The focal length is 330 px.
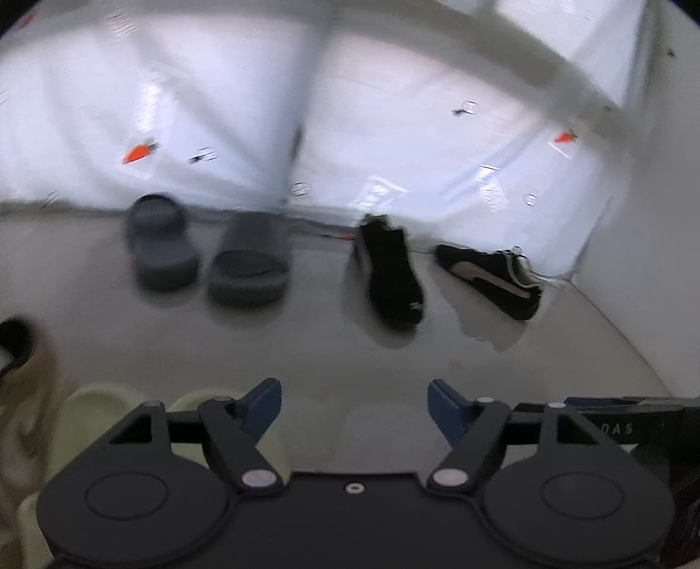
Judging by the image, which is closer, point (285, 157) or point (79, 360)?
point (79, 360)

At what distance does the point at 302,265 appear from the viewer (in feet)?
1.72

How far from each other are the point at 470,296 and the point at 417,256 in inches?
5.76

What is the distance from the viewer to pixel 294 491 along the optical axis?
0.06 meters

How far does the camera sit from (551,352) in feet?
1.68

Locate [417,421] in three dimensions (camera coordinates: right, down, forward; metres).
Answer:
(0.066, 0.124, 0.329)

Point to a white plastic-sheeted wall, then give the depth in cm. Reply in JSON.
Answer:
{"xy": [219, 110], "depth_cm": 46.0}

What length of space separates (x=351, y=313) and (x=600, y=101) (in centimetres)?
82.9

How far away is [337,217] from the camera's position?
2.122ft

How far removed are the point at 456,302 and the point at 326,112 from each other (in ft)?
1.35

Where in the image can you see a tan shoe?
(31, 394)

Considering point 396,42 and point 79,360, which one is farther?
point 396,42

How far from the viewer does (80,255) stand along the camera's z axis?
0.39 meters

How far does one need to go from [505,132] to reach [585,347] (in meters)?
0.49

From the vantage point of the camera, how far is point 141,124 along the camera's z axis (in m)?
0.43

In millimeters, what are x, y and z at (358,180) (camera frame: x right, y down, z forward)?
(5, -241, 605)

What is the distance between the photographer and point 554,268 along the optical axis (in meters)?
0.83

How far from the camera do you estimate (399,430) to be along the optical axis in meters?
0.32

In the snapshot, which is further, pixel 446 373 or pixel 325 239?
pixel 325 239
